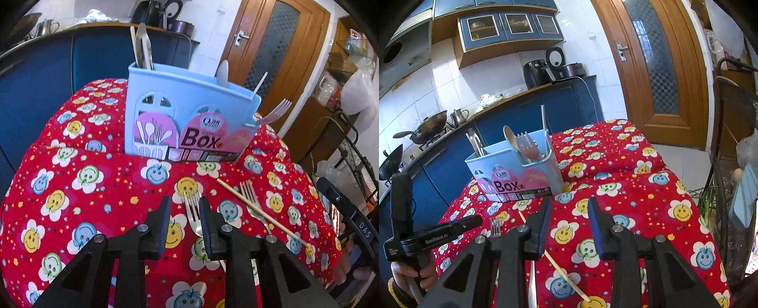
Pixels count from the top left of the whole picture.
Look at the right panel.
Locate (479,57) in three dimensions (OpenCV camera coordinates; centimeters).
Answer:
(-76.0, -91.7, 80.6)

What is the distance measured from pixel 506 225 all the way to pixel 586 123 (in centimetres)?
125.6

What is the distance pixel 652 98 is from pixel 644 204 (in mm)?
1302

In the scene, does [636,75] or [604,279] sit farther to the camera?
[636,75]

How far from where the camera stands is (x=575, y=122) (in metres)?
1.24

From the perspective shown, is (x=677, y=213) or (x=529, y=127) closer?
(x=677, y=213)

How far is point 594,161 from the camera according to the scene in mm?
302

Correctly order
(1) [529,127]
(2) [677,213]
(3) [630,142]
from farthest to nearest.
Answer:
(1) [529,127], (3) [630,142], (2) [677,213]

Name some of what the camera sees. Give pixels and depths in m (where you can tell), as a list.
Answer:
- wooden spoon [511,137]: 0.264 m
- chopstick [566,277]: 0.123 m
- fork [527,148]: 0.201 m
- thin white rod [543,118]: 0.250 m
- wooden door [659,71]: 0.886 m
- wok [426,125]

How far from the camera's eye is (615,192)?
0.21 meters

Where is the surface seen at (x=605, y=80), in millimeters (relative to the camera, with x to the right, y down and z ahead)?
(374, -868, 1283)

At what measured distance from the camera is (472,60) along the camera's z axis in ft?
2.58

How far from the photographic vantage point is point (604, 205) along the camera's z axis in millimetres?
201

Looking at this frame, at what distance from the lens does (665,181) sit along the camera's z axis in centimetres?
19.5

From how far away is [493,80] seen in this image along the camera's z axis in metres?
1.06

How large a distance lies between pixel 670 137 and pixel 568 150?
1263 mm

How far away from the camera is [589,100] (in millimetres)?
1329

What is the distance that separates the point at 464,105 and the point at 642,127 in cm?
168.3
